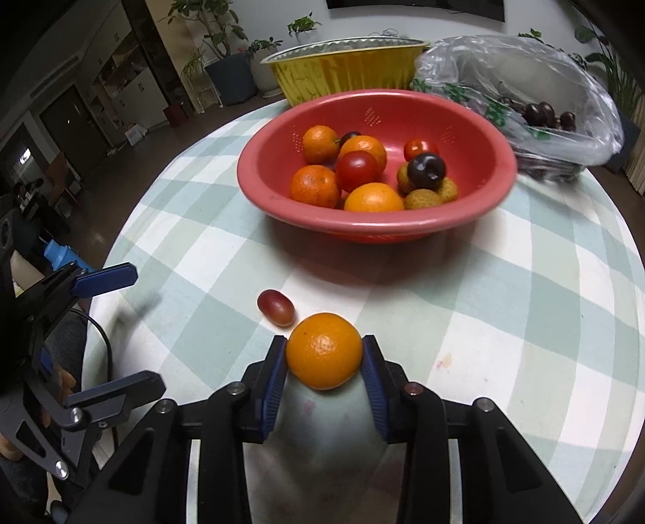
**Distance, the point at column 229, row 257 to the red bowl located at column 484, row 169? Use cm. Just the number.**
20.1

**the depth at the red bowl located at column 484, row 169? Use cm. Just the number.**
13.0

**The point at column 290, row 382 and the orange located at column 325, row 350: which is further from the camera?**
point at column 290, row 382

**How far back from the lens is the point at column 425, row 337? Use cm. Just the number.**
12.8

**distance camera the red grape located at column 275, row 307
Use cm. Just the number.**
14.0

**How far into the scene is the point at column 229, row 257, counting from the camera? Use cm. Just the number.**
18.7

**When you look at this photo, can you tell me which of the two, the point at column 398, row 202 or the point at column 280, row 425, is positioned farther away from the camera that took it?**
point at column 398, row 202

